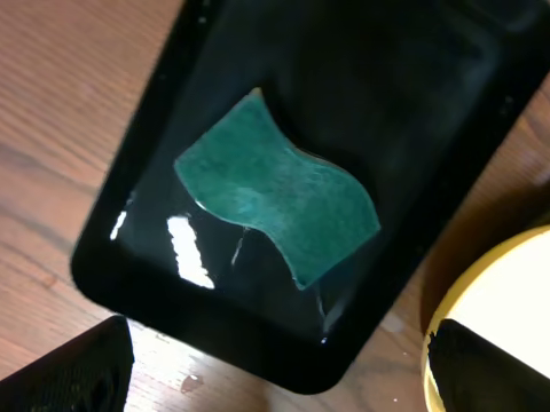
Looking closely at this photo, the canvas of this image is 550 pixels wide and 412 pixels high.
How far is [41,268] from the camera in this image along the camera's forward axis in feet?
0.869

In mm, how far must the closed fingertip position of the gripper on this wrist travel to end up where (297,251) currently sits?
166

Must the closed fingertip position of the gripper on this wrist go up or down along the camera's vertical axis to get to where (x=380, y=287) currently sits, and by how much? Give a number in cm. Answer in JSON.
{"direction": "down", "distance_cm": 2.4}

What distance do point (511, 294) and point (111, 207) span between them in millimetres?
277

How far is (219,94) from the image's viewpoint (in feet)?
0.775

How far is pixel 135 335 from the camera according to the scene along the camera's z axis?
278 mm

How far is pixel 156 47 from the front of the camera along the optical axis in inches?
9.04

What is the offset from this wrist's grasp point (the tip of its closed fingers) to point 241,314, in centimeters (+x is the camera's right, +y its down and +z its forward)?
(-2.5, 4.5, 17.7)

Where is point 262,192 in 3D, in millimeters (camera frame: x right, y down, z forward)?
(-8, -9, 248)

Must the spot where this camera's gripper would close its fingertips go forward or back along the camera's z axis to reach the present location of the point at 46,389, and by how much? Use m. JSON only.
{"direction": "back", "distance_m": 0.032}

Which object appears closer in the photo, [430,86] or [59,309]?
[430,86]

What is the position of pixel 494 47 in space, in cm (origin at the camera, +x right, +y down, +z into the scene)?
(13.8, -10.0, 23.0)

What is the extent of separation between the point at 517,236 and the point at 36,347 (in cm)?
35.1

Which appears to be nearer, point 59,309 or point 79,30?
point 79,30

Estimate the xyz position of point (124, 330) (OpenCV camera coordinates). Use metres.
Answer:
(-0.038, 0.032, 0.094)

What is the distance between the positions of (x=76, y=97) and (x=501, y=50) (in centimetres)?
27.0

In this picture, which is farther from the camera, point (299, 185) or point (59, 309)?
point (59, 309)

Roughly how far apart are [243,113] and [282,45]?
0.048 metres

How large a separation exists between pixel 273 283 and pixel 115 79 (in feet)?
0.561

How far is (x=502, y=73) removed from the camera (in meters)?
0.233

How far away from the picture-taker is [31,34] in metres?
0.227

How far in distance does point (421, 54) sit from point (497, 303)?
178 millimetres

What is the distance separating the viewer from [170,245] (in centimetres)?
26.1

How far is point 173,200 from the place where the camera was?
25.3cm

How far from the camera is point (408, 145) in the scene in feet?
0.804
